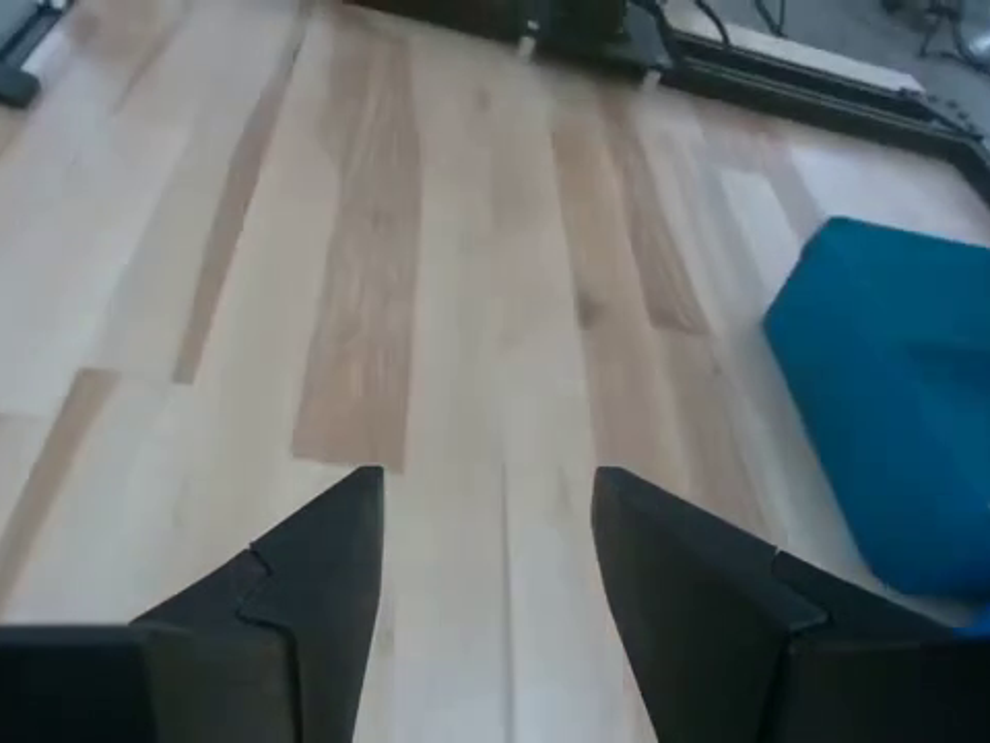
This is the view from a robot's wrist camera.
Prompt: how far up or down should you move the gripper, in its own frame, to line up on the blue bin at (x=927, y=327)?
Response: 60 mm down

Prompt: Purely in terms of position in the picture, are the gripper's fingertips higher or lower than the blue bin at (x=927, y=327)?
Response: lower

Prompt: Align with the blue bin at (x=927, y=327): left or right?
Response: right

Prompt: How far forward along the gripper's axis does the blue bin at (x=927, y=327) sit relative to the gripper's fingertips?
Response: 303 mm

